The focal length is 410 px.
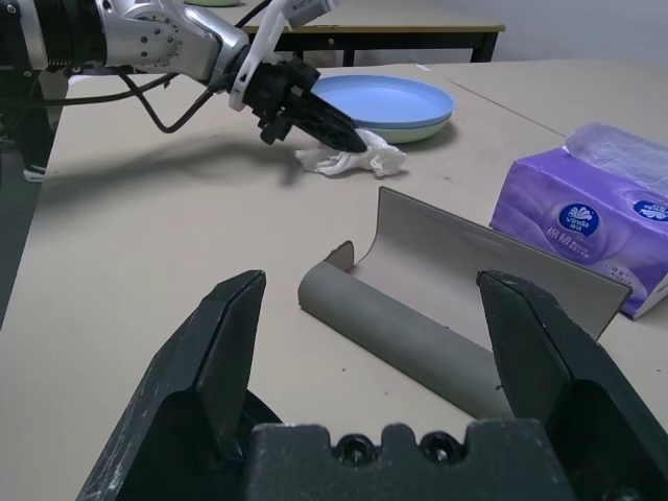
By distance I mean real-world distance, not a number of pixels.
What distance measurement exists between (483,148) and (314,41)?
89.5cm

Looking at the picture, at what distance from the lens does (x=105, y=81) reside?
1.927 ft

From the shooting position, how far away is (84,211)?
1.043 feet

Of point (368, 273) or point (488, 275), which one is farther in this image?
point (368, 273)

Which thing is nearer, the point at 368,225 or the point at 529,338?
the point at 529,338

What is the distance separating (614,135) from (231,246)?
0.289 metres

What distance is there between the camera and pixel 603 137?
30.1cm

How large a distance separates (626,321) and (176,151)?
405mm

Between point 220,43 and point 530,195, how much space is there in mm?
290

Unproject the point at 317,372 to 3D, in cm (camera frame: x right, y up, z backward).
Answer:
(-0.5, -6.2, -21.5)

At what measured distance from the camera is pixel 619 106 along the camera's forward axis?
678 mm

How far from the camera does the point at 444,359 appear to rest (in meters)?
0.207

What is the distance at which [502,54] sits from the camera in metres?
1.571

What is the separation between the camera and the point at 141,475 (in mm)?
66

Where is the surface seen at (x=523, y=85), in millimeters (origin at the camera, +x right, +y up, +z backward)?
(363, 310, -760)

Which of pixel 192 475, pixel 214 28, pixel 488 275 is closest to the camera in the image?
pixel 192 475

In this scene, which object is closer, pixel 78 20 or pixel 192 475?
pixel 192 475

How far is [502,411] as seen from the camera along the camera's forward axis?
0.193 meters

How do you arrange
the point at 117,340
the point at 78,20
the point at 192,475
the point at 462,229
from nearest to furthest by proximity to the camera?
1. the point at 192,475
2. the point at 117,340
3. the point at 462,229
4. the point at 78,20

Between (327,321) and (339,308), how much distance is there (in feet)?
0.041

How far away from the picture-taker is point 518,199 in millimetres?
308

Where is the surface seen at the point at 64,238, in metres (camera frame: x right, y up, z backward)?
(-0.185, 0.010, -0.288)

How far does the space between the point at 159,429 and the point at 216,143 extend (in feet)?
1.334
